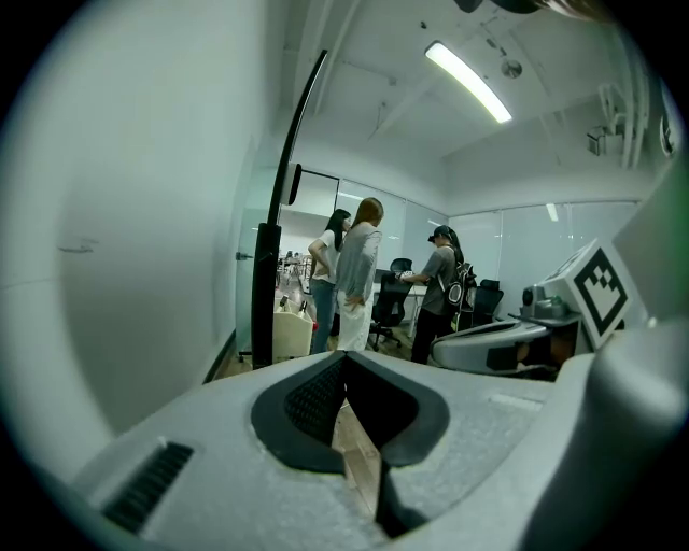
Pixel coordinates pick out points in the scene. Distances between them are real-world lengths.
- Give me the direct distance from pixel (403, 326) to pixel (397, 242). Use a full sentence.
- The segment joining pixel (403, 326) and pixel (397, 242) has a length of 1.55 metres.
- camera to pixel (394, 161) distance pls
Tell me briefly.
- The depth of pixel (394, 161) is 2.59 metres.
- i need the depth for pixel (354, 205)
Tell me briefly.
- The z-distance from the camera to pixel (354, 205) is 2.51 metres.
- Pixel (403, 326) — depth? Tell me briefly.
- From the lens, pixel (403, 326) is about 2.84 metres away.
